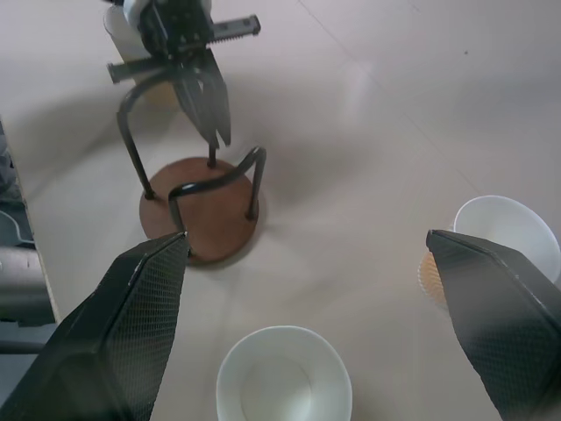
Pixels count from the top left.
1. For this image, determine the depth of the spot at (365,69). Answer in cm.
42.2 centimeters from the camera.
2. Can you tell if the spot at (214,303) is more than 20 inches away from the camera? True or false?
False
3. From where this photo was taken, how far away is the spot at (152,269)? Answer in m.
0.075 meters from the camera.
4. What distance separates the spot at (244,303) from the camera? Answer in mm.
The depth is 281 millimeters.
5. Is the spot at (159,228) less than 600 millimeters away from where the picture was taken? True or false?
True
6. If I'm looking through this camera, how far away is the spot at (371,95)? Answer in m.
0.403 meters.
